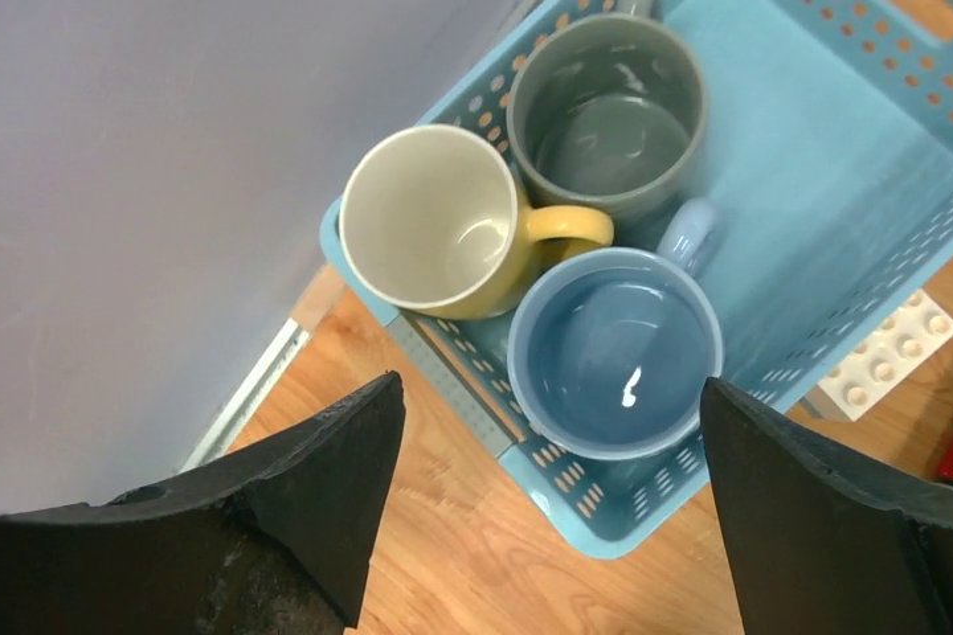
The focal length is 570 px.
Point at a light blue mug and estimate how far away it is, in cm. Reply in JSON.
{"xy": [614, 338], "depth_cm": 32.6}
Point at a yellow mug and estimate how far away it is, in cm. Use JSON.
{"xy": [450, 244], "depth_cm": 33.0}
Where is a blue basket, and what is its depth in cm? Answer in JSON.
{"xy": [887, 128], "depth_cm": 31.9}
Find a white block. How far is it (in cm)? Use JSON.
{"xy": [919, 330], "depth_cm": 25.1}
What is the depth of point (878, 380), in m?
0.249
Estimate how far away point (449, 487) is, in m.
0.332
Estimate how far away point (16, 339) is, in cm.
25.8
